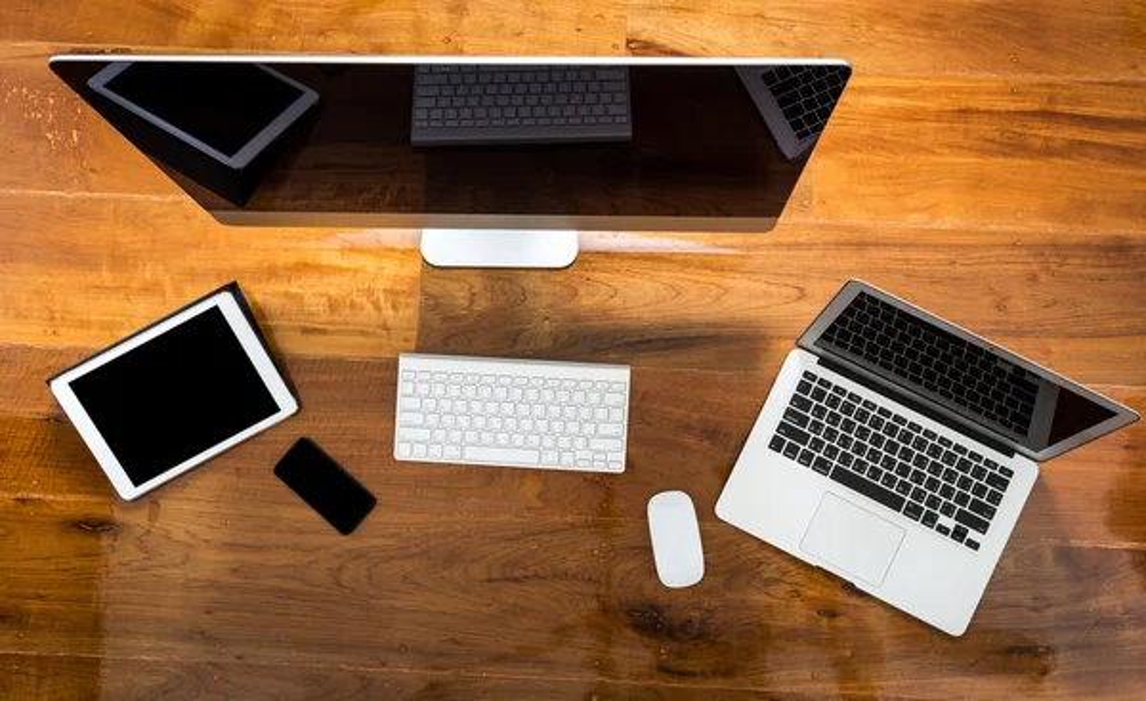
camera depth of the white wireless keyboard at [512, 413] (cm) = 155
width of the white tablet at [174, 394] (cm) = 17
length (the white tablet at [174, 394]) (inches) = 9
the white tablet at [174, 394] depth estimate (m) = 1.54
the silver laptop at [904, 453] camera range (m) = 1.53
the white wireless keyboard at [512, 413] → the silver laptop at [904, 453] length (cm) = 46
